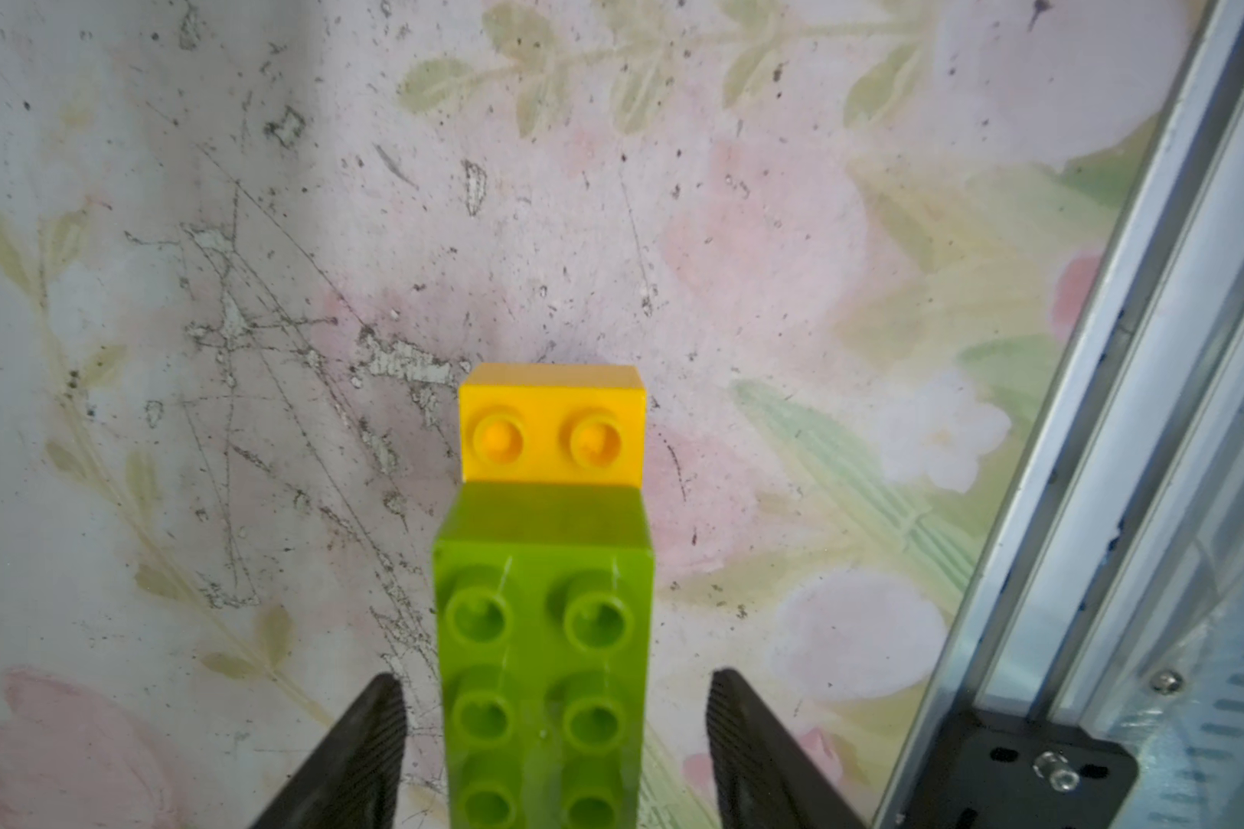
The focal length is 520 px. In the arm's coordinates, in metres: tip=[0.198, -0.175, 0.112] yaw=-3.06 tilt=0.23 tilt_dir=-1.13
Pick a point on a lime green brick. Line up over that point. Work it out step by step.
Lime green brick: pixel (544, 556)
Spot straight below the gripper: (557, 703)
Gap right in the image ≈ 0.000 m
Gap up in the image ≈ 0.037 m
Image right, in the arm's axes = (cos(yaw), sin(yaw)) = (cos(-3.06), sin(-3.06)) = (-0.997, -0.082)
Image up, in the arm's axes = (-sin(yaw), cos(yaw)) = (0.082, -0.997)
Move = gap right × image right + gap up × image up = 0.000 × (-0.997, -0.082) + 0.037 × (0.082, -0.997) = (0.003, -0.037) m
Goal = tip + move = (0.198, -0.175) + (0.003, -0.037) = (0.201, -0.212) m
Distance to move = √(0.003² + (-0.037)²) = 0.037 m
Lined up before the move (within 0.02 m)? 0.037 ≥ 0.02, so no
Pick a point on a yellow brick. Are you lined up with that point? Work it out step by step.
Yellow brick: pixel (549, 419)
Spot straight below the gripper: (557, 703)
Gap right in the image ≈ -0.001 m
Gap up in the image ≈ 0.050 m
Image right, in the arm's axes = (cos(yaw), sin(yaw)) = (cos(-3.06), sin(-3.06)) = (-0.997, -0.082)
Image up, in the arm's axes = (-sin(yaw), cos(yaw)) = (0.082, -0.997)
Move = gap right × image right + gap up × image up = -0.001 × (-0.997, -0.082) + 0.050 × (0.082, -0.997) = (0.005, -0.050) m
Goal = tip + move = (0.198, -0.175) + (0.005, -0.050) = (0.203, -0.225) m
Distance to move = √(0.005² + (-0.050)²) = 0.050 m
Lined up (within 0.02 m)? 0.050 ≥ 0.02, so no
